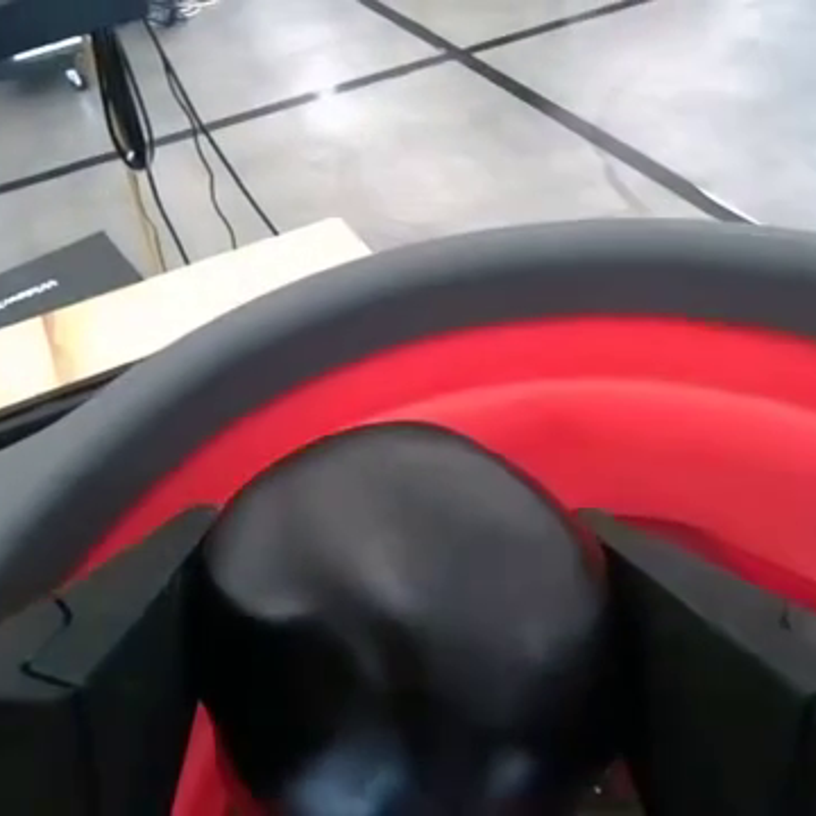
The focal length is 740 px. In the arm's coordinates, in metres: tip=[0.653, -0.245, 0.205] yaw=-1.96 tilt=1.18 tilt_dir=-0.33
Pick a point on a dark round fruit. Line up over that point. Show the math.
Dark round fruit: at (393, 599)
Where the gripper would land: (395, 538)
Offset right in the picture ≈ 0.000 m
Offset up in the picture ≈ -0.023 m
Picture right, in the arm's axes = (cos(yaw), sin(yaw)) = (cos(-1.96), sin(-1.96)) = (-0.379, -0.925)
Picture up, in the arm's axes = (-sin(yaw), cos(yaw)) = (0.925, -0.379)
Move = offset right · picture right + offset up · picture up = 0.000 · (-0.379, -0.925) + (-0.023) · (0.925, -0.379) = (-0.021, 0.009) m
Target = tip + move = (0.653, -0.245) + (-0.021, 0.009) = (0.632, -0.236) m
Distance to move = √((-0.021)² + 0.009²) = 0.023 m
Lined up before moving (within 0.02 m)? 0.023 ≥ 0.02, so no
